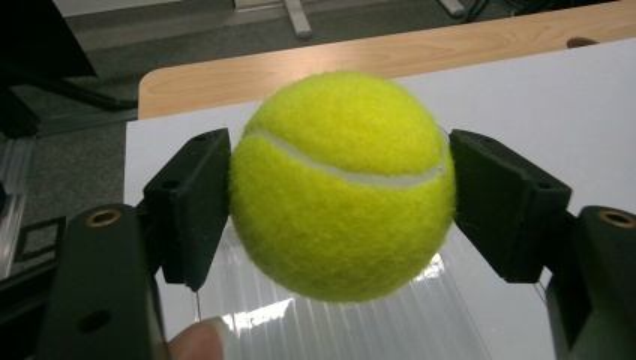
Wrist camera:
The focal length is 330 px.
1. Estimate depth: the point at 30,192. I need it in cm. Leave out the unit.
102.2
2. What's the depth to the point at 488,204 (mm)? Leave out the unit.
85
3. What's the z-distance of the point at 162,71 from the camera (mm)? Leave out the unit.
377
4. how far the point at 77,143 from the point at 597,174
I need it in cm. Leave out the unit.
139.5
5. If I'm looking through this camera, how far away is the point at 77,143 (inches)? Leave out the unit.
44.8
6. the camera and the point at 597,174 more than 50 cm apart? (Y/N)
N
